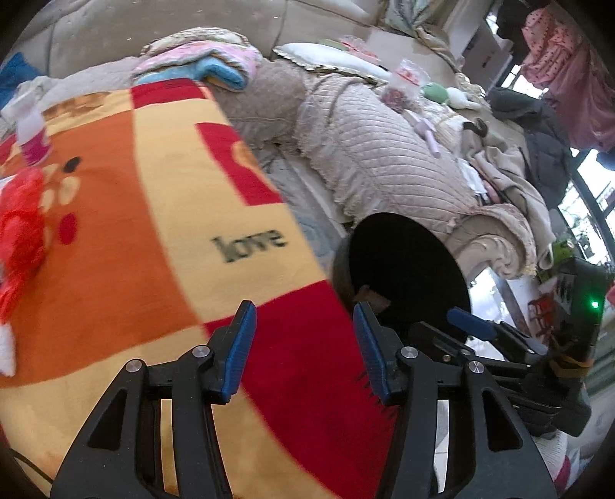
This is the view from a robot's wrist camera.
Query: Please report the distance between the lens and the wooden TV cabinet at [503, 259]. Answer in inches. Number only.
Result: Wooden TV cabinet not visible.
